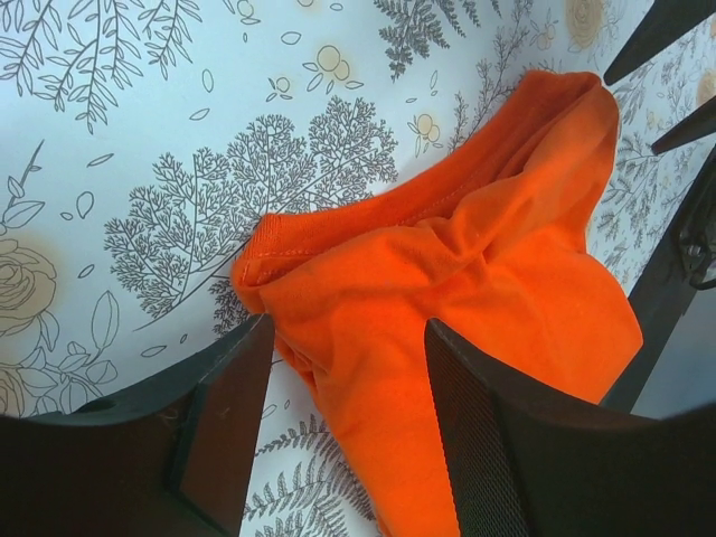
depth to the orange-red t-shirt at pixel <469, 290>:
20.6 centimeters
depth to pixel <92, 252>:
14.4 centimeters
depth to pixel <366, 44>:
18.8 centimeters
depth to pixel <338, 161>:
19.1 centimeters
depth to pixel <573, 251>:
27.0 centimeters
